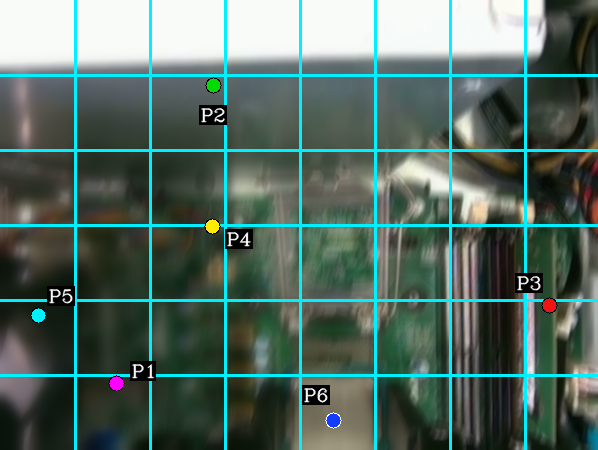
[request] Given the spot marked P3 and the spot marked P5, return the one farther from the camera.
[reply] The farther one is the spot marked P3.
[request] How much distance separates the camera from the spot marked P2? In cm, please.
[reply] 7.6 cm from the camera.
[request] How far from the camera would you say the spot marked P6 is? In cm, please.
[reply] Roughly 14.9 cm from the viewpoint.
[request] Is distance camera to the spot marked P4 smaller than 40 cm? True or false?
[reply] true
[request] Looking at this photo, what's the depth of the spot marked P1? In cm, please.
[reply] Close to 20.6 cm.
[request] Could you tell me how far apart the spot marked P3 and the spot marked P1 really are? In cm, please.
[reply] Around 19.7 cm, point to point.
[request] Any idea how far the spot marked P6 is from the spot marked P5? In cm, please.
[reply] Around 10.6 cm, point to point.
